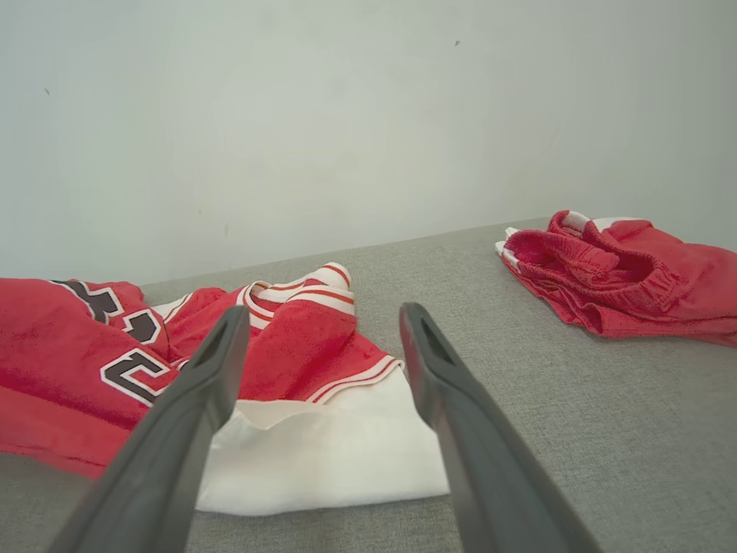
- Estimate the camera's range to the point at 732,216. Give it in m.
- 0.696 meters
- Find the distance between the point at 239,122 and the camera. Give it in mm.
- 547 millimeters
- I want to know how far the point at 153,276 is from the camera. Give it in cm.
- 62.3 centimeters
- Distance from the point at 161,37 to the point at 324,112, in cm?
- 23.3 centimeters
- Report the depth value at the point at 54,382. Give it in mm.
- 186 millimeters
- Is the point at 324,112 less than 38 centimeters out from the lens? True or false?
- False
